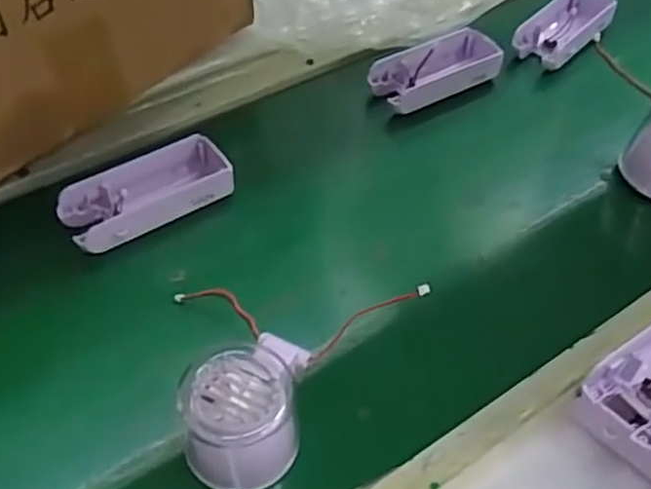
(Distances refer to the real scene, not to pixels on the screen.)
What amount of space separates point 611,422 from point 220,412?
19.3cm

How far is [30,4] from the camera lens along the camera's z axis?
41.8 cm

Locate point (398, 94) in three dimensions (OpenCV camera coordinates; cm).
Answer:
(5.8, -12.0, 57.1)

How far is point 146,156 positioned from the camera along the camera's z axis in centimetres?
48.7

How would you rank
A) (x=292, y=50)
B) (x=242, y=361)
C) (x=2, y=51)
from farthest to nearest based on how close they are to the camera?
(x=292, y=50)
(x=2, y=51)
(x=242, y=361)

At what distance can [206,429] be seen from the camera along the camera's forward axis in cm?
33.7

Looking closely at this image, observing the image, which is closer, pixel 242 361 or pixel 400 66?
pixel 242 361

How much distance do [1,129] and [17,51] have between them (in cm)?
4.9

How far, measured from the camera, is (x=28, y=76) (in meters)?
0.44

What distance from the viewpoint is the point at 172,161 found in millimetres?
496

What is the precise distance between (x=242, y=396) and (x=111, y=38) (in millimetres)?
259

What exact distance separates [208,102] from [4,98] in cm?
16.6

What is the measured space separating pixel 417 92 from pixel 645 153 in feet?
0.57

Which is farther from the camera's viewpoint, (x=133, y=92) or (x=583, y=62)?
(x=583, y=62)

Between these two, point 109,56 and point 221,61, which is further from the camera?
point 221,61

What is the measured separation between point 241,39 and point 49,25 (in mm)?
188

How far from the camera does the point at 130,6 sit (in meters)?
0.47

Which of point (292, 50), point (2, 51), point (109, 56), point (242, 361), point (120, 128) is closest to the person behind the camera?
point (242, 361)

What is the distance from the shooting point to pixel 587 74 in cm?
60.2

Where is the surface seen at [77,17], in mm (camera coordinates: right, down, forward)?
(-151, -139, 444)

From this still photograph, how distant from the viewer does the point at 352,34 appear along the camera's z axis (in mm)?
591

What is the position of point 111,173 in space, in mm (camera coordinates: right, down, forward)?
(-141, -47, 478)

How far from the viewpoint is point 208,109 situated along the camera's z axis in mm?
558
